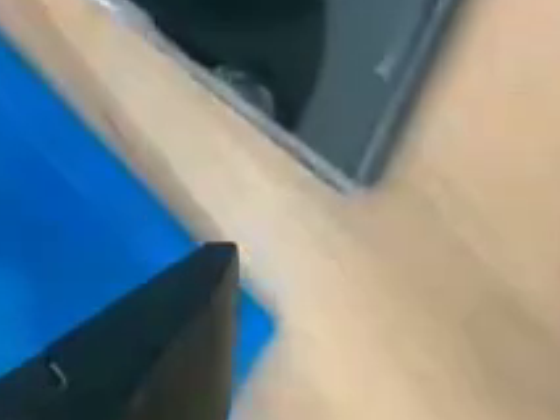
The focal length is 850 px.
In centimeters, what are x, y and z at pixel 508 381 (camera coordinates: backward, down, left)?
(-12.7, 2.6, -3.4)

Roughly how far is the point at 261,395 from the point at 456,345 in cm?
4.4

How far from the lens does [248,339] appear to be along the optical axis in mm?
154

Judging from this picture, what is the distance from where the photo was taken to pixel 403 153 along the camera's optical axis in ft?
0.422

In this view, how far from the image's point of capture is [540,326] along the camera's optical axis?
12.1 cm

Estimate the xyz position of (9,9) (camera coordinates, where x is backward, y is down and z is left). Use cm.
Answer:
(-18.3, -4.3, 5.7)

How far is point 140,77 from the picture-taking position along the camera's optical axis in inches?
6.38

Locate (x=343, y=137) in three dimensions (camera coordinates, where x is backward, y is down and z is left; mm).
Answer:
(-135, -12, -10)

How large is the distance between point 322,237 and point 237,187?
0.019m

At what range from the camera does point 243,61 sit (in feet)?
0.474

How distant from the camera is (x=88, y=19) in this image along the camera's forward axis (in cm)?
16.8

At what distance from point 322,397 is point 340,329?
0.56 inches

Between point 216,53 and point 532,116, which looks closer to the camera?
point 532,116

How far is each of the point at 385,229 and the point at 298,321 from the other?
0.026 meters

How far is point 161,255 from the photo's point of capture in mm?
163

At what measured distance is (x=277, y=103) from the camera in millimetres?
142

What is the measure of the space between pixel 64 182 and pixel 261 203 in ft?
0.162

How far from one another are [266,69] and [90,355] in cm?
7.5

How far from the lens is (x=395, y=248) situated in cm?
13.4
